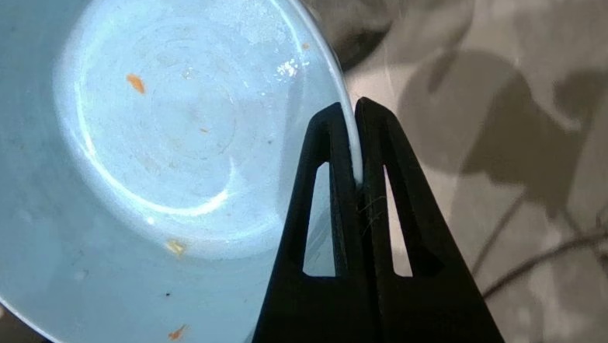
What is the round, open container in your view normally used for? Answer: Holding or mixing food
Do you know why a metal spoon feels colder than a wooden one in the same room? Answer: Metal conducts heat away from the hand faster than wood does, so it feels colder at the same temperature.
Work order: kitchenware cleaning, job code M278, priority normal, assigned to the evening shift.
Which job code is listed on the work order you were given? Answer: M278
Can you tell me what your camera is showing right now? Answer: A black two-fingered gripper is pinching the rim of a light-blue bowl that has a few small orange and yellowish bits of residue inside, with shadows on the surface beyond.
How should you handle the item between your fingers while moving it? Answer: Keep a firm grip on the rim and move it slowly and level so it doesn't slip or tip.
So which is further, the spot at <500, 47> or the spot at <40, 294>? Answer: spot at <500, 47>
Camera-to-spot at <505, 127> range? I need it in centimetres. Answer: 55.5
